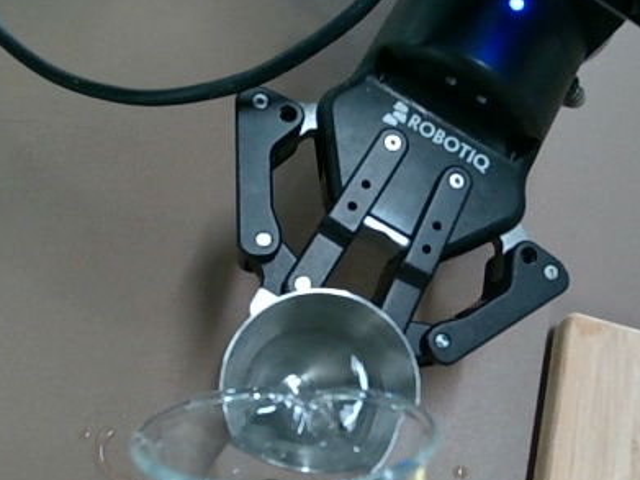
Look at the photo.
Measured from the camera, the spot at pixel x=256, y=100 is 21 cm away.
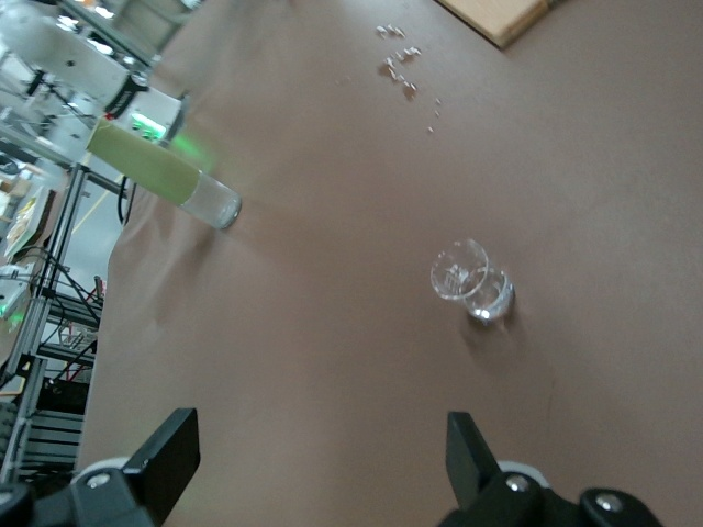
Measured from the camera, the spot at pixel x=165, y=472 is 12 cm away.
